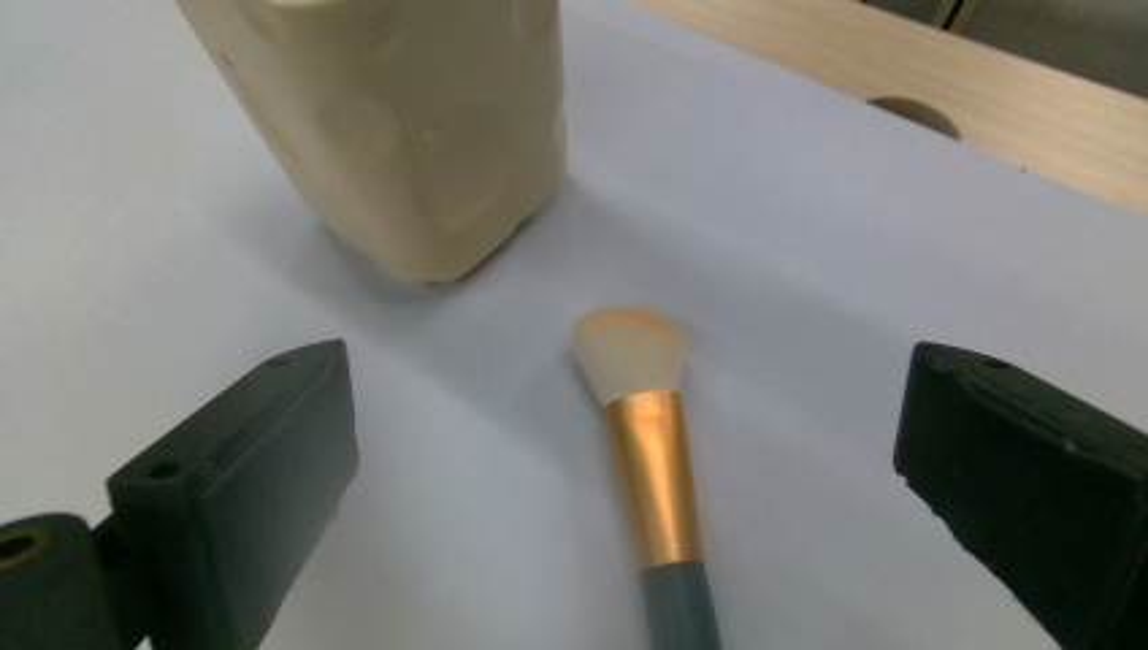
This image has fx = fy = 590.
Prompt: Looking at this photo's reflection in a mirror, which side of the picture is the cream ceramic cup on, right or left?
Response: right

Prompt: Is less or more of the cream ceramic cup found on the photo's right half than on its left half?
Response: less

